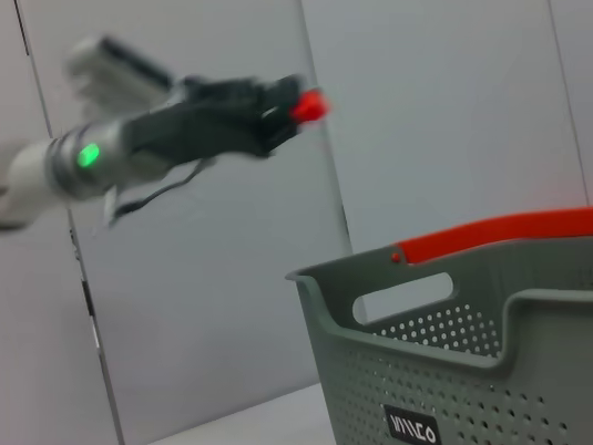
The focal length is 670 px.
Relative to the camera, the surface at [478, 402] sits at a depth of thirty-six centimetres.
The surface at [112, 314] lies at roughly eighty-two centimetres from the camera.
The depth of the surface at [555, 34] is fifty-nine centimetres.
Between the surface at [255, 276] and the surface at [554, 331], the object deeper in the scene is the surface at [255, 276].
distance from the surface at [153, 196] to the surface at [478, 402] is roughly fifty-seven centimetres
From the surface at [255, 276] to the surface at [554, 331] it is sixty-two centimetres.
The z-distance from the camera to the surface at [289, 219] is ninety-two centimetres.
